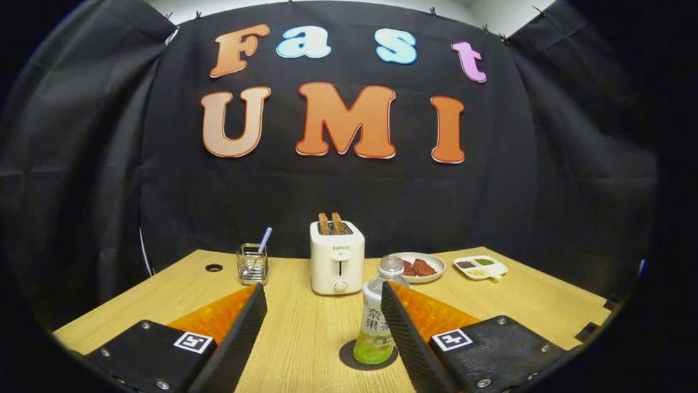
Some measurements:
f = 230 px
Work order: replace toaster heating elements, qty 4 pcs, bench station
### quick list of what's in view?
A toaster with bread, a bottle, a wire holder, a plate of food, a sectioned dish, wall letters and gripper fingers on a wooden table.

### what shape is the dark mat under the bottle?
Round

### Camera-to-point at [265, 239] range?
58.5 centimeters

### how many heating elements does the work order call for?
4 pcs

### What depth does the camera see the spot at [342, 171] at?
74.3 centimeters

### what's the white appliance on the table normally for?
Toasting bread

